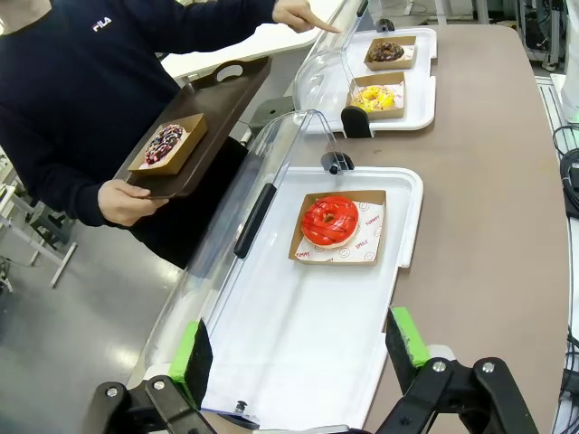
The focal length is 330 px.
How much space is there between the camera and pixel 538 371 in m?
0.298

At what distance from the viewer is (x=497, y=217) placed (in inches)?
17.31

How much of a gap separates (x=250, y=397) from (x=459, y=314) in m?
0.314

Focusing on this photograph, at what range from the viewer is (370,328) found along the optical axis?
41.9cm

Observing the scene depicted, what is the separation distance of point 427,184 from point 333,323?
0.281m

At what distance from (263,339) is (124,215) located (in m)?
0.301

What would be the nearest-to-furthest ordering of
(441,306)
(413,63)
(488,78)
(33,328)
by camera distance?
(441,306)
(488,78)
(413,63)
(33,328)

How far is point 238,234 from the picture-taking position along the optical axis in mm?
356

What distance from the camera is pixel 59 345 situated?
6.469ft

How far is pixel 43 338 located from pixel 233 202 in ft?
9.203

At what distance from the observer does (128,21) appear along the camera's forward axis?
21.85 inches

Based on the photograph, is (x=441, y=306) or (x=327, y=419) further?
(x=441, y=306)

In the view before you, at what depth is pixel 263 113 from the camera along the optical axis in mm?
1605

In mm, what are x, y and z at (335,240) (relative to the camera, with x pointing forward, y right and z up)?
(499, 71, -30)

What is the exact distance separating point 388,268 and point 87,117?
23.94 inches

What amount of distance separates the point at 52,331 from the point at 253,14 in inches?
107.90

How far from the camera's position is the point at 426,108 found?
1.937 ft

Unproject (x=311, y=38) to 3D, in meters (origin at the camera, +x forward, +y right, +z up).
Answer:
(1.070, 0.084, 0.670)

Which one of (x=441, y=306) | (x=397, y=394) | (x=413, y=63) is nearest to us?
(x=397, y=394)

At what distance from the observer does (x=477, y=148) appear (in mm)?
521

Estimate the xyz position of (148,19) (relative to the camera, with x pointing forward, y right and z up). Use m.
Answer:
(0.576, -0.306, 0.443)

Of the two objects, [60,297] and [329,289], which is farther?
[60,297]

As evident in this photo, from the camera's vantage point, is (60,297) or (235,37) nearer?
(235,37)
